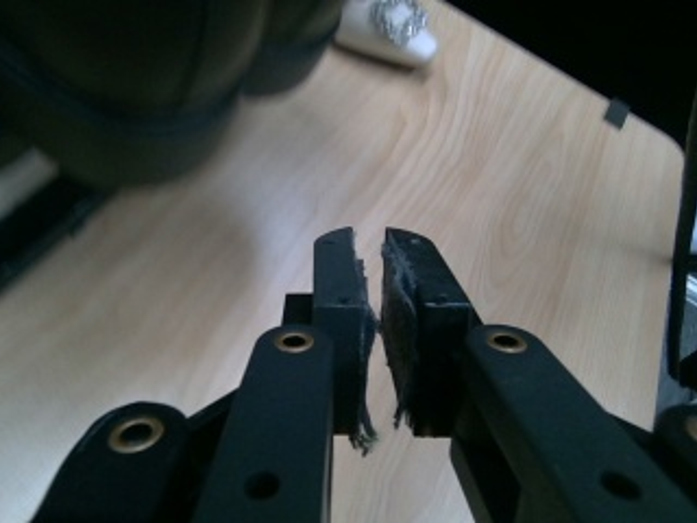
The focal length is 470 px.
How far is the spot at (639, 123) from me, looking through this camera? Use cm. ~50.4 cm
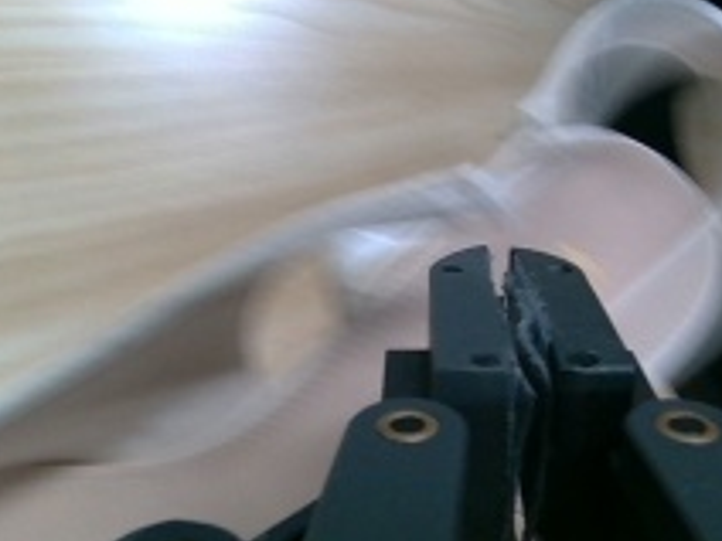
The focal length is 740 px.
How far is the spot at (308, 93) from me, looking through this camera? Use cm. ~22.7 cm
